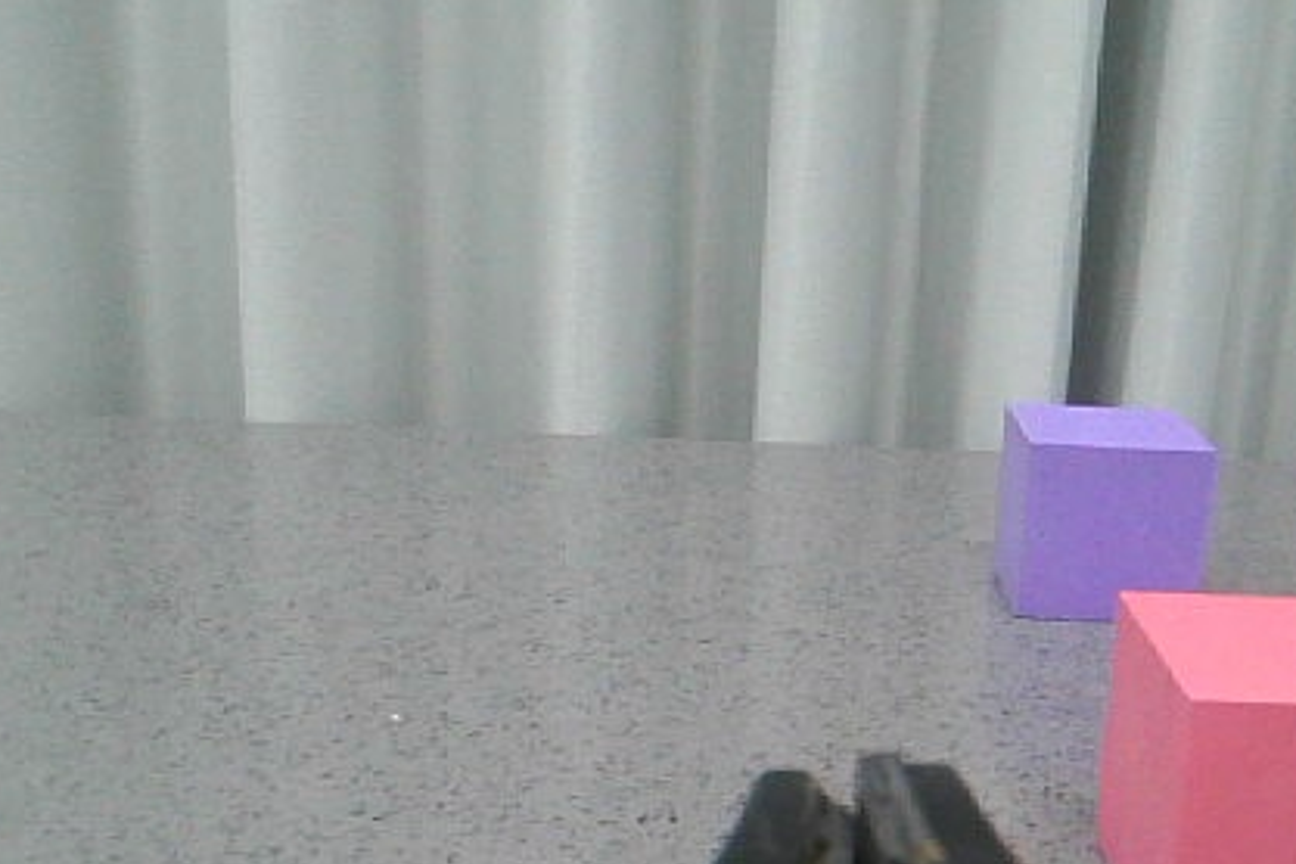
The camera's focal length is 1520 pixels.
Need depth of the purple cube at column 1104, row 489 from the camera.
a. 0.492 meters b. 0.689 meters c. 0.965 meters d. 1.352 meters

a

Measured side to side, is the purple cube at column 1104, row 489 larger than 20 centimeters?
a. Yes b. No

b

